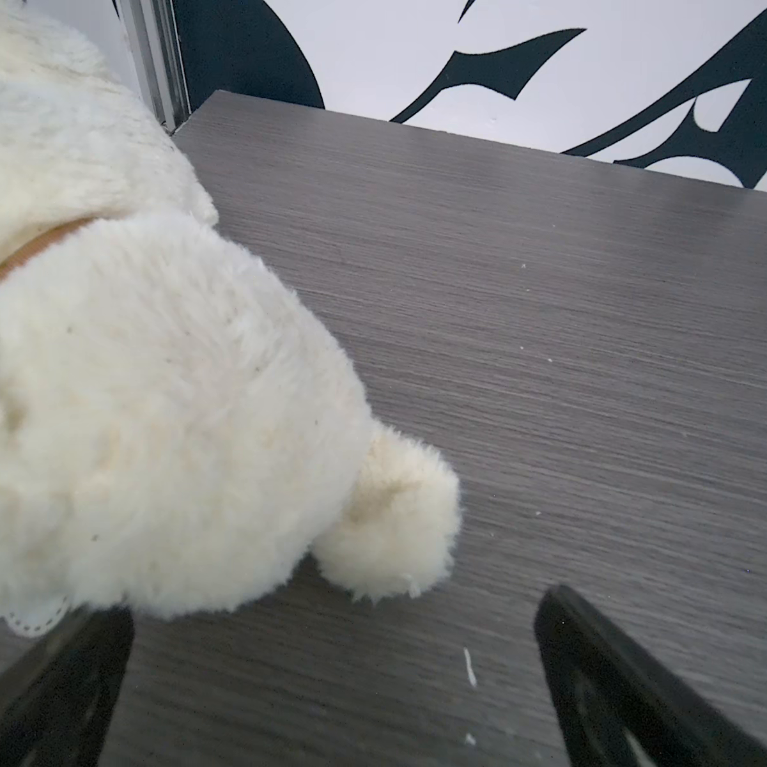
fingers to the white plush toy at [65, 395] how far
Approximately 6.9 centimeters.
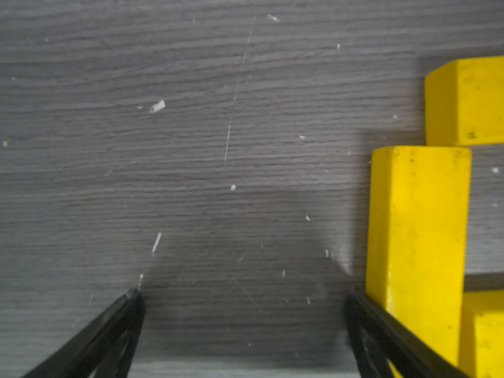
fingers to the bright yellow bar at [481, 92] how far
Approximately 12.2 centimeters.
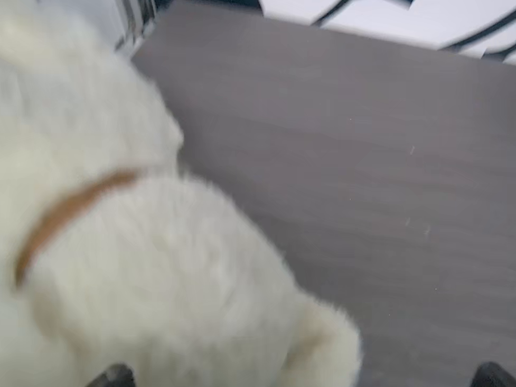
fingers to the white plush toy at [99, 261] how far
Approximately 6.8 centimeters.
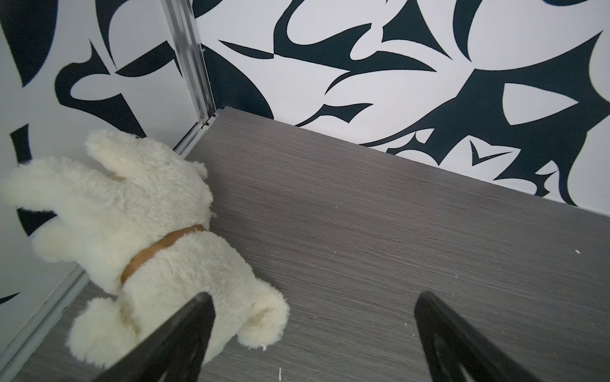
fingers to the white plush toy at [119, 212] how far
Approximately 19.8 centimeters.
